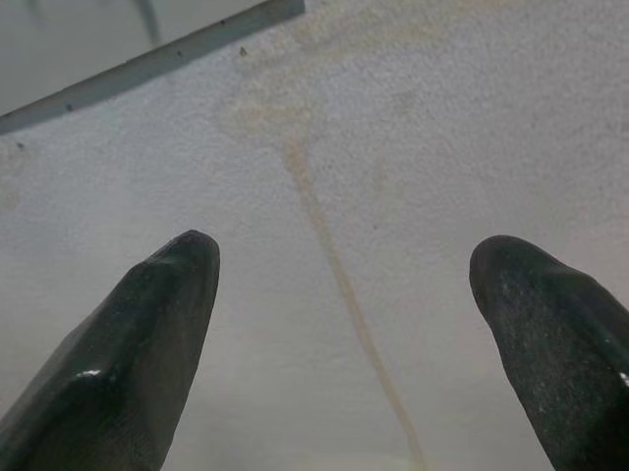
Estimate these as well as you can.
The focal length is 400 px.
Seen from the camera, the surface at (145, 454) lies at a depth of 2.5 inches.
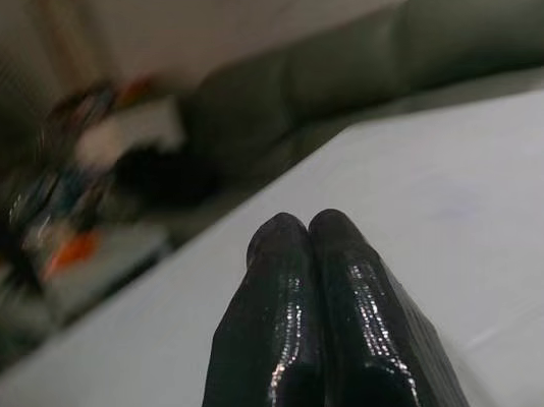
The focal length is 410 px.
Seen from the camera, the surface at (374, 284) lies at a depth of 2.6 inches.
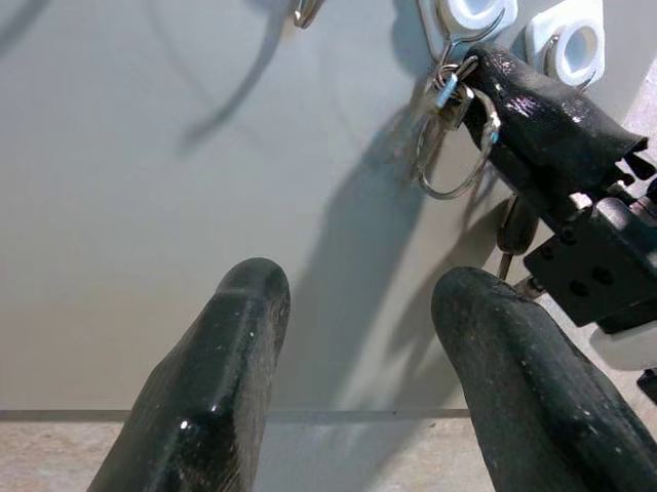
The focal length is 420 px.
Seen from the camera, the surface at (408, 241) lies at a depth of 7.9 inches.
